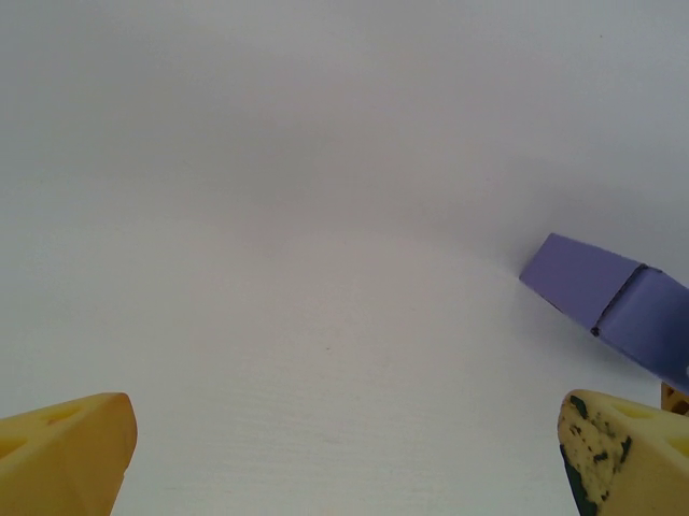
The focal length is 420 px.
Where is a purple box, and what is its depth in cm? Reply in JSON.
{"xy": [620, 298], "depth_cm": 20.7}
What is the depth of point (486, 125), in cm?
32.2
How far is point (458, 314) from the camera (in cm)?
28.6
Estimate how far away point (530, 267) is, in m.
0.300
